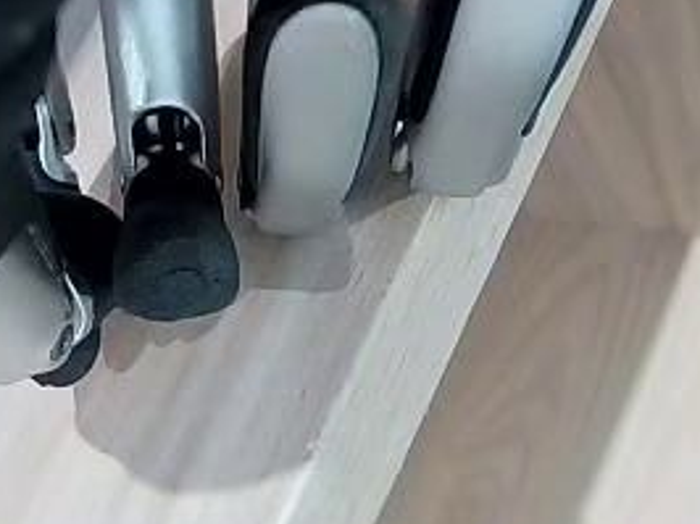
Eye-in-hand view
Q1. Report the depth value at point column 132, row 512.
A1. Maybe 4.4 inches.

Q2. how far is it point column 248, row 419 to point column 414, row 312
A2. Approximately 1.1 inches.

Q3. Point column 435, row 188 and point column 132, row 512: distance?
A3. 2.4 inches

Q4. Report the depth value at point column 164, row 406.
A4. About 4.6 inches from the camera.

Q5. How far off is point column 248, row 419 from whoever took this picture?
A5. Somewhere near 4.4 inches.

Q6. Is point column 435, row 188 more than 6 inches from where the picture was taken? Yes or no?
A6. no

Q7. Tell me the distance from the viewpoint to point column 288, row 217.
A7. Estimated at 4.4 inches.

